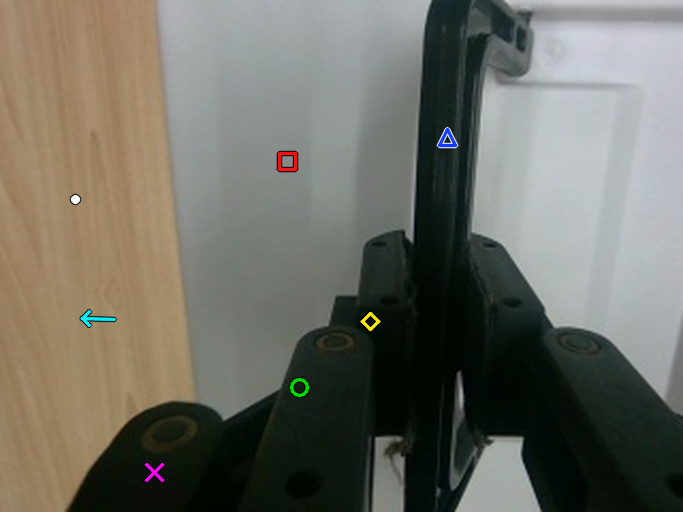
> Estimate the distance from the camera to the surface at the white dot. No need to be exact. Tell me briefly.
30 cm.
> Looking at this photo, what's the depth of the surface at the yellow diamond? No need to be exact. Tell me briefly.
I'd estimate 8 cm.
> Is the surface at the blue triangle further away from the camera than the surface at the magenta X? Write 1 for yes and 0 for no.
1
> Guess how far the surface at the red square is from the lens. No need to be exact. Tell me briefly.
Looks like 16 cm.
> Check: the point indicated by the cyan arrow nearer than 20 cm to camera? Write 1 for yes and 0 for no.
0
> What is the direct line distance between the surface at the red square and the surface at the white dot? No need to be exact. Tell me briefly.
Roughly 20 cm in a straight line.
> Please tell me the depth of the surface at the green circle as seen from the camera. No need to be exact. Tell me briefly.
Approximately 6 cm.
